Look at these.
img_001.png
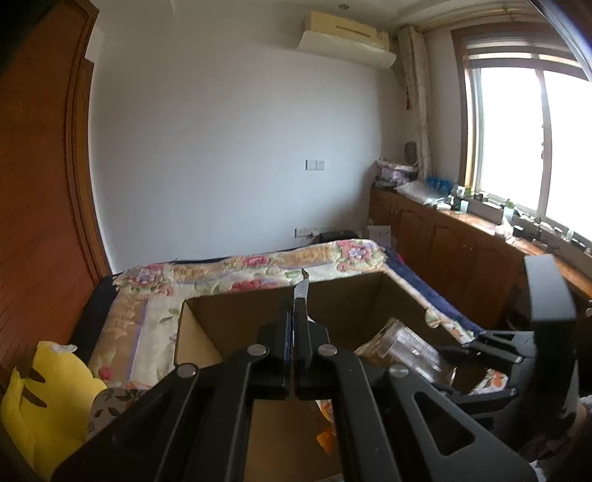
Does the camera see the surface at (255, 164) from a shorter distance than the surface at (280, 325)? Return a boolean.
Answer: False
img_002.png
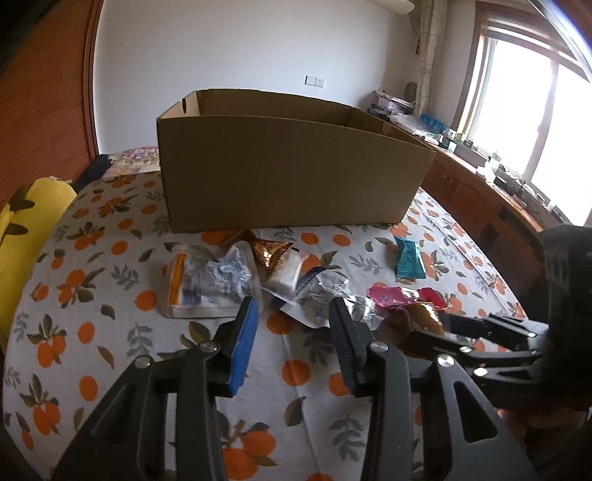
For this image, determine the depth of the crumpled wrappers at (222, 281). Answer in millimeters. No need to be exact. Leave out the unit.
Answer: 170
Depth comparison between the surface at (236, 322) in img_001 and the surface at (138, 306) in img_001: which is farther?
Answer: surface at (138, 306) in img_001
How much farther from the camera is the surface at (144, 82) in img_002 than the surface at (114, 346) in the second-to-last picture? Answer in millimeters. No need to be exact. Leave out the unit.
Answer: 655
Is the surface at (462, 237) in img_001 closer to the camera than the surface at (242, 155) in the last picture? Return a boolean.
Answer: False
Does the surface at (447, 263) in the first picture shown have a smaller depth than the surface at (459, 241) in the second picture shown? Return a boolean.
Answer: False
